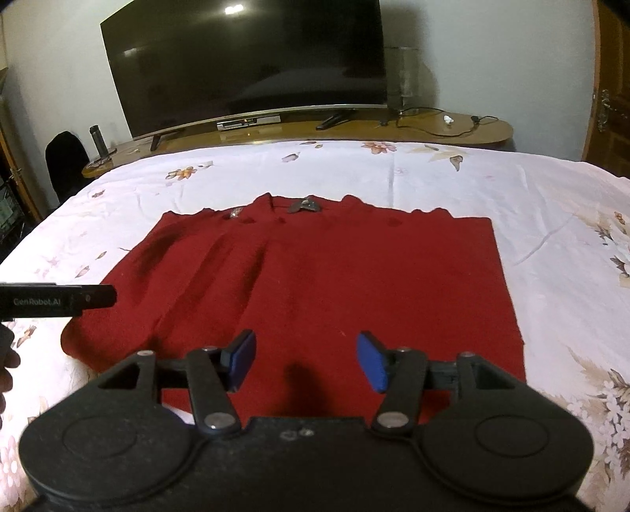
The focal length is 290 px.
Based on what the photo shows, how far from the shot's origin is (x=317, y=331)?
227mm

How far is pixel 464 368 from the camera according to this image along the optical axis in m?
0.077

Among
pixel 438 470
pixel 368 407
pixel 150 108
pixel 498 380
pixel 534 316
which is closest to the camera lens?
pixel 438 470

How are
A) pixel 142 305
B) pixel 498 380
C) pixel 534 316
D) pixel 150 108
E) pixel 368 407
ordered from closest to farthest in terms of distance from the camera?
pixel 498 380, pixel 368 407, pixel 534 316, pixel 142 305, pixel 150 108

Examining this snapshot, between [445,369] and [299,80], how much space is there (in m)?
1.059

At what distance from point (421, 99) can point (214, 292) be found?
1.178 meters

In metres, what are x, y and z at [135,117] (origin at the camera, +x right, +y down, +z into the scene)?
(-0.844, -0.728, 1.114)

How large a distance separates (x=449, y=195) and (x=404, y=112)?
2.567 feet

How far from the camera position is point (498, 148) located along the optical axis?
765mm

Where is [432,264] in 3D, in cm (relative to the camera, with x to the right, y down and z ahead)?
(11.8, -0.2, 25.9)

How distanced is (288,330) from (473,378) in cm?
17.3

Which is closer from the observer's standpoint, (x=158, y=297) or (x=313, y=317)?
(x=313, y=317)

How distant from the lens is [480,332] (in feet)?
0.650

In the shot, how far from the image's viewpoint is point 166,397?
7.27 inches

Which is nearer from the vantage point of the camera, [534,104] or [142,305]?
[142,305]

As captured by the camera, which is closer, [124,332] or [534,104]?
[124,332]

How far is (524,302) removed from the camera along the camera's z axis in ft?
0.751

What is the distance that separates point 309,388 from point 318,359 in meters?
0.024

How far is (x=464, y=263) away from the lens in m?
0.249

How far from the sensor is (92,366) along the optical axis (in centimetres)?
21.4

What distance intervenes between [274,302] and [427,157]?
406 mm

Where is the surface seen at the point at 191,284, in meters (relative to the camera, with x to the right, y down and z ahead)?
(-0.113, 0.018, 0.269)

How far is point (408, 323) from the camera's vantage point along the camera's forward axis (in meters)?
0.217
